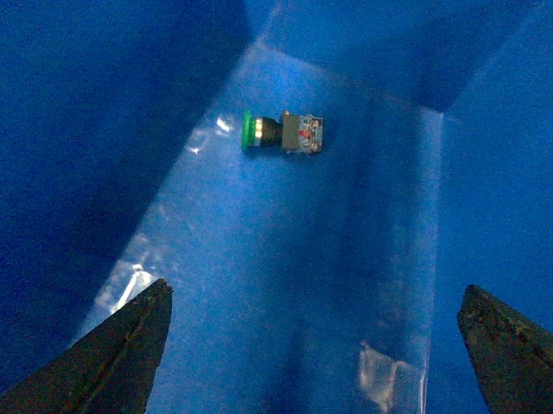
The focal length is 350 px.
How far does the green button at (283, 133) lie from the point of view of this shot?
343 mm
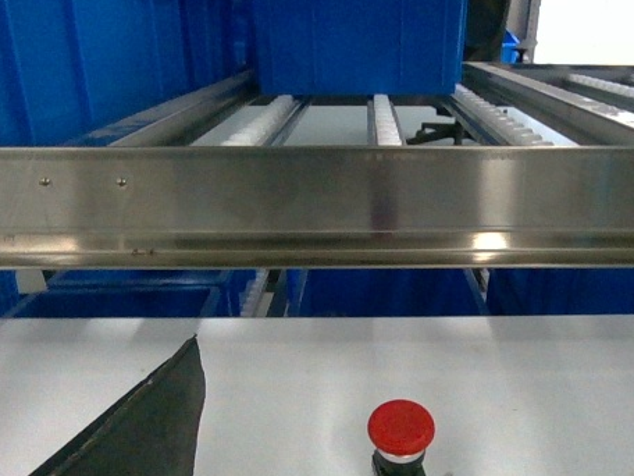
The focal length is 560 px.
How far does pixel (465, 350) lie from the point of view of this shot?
467 mm
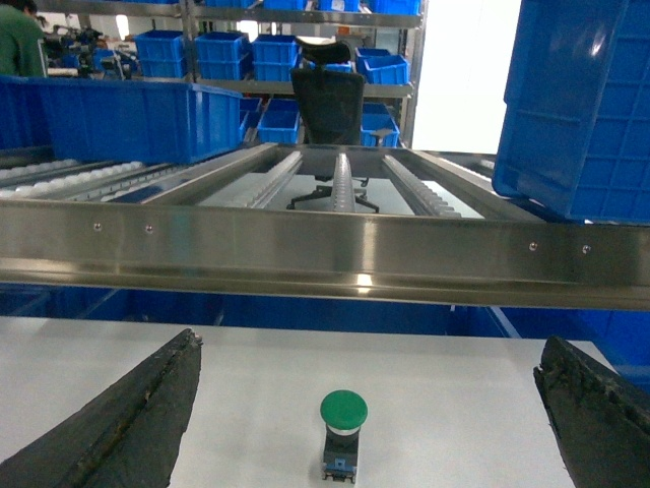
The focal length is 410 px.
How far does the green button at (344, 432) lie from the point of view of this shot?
323 mm
